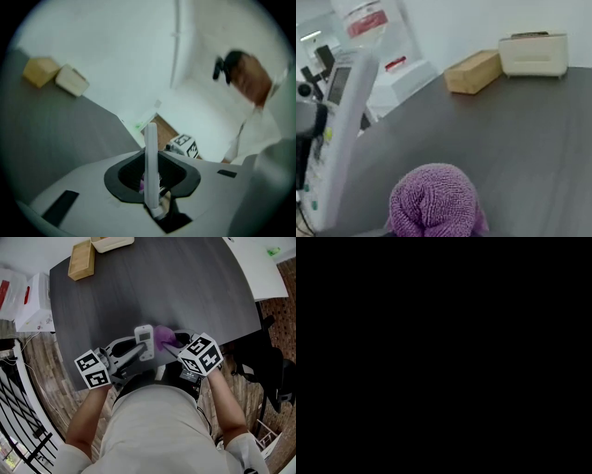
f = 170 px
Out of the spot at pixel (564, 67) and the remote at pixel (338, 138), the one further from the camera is the spot at pixel (564, 67).
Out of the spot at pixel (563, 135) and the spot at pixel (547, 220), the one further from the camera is the spot at pixel (563, 135).
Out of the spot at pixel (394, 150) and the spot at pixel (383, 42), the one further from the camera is the spot at pixel (383, 42).
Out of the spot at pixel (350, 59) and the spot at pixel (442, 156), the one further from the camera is the spot at pixel (442, 156).
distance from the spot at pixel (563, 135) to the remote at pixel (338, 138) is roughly 0.360 m
